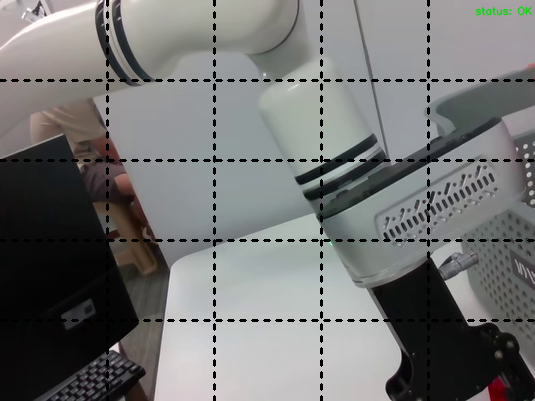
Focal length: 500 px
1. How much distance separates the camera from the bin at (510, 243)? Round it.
14 inches
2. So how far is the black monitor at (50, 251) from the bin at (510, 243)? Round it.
23 inches
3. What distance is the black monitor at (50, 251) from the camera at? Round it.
28 inches
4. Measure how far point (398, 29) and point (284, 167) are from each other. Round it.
10 inches
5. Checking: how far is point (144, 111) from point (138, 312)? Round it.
65 inches
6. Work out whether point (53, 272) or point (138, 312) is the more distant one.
Point (138, 312)
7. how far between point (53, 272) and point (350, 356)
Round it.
18 inches
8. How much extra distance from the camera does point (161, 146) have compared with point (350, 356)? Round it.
11 inches
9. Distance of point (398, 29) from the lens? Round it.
28 inches
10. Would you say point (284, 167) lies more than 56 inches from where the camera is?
No
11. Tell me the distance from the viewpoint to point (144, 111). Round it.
29 inches
